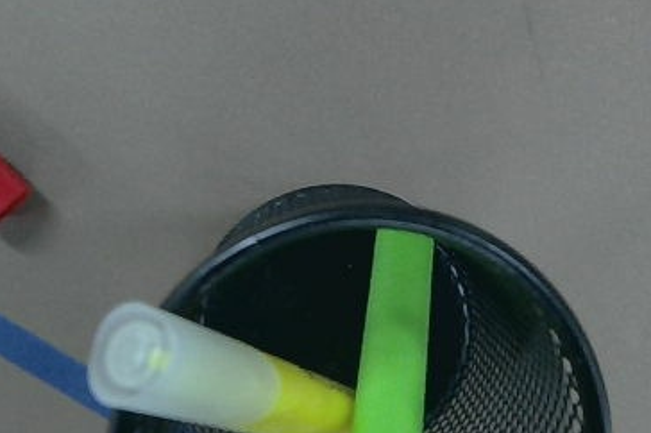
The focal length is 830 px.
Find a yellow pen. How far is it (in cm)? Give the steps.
Location: (215, 373)
Edge pixels: (213, 426), (230, 338)
Size in the image = √((230 − 213)² + (426 − 338)²) = 90 px
Physical size ≈ 1.5 cm
Distance = focal length × physical size ÷ size in the image = 830 × 1.5 ÷ 90 = 13.8 cm
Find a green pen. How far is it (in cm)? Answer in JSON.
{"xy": [383, 428], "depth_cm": 16.0}
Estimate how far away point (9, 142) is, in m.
0.230
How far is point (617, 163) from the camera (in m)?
0.246
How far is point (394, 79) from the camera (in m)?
0.238
